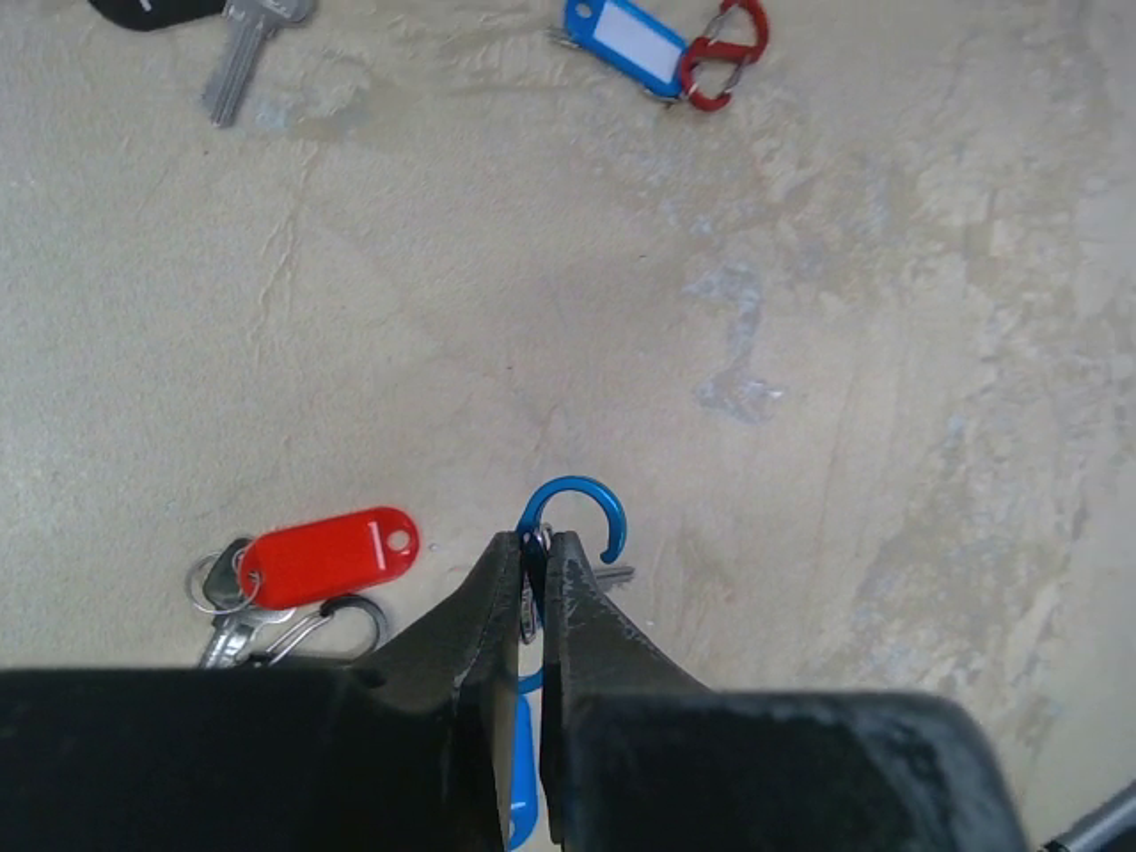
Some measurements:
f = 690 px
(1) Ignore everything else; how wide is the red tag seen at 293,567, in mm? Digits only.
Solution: 21
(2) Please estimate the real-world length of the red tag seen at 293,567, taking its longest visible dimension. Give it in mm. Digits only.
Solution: 48
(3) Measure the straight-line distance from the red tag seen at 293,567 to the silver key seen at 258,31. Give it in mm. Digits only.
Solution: 145
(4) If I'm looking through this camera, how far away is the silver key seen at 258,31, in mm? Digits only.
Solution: 184
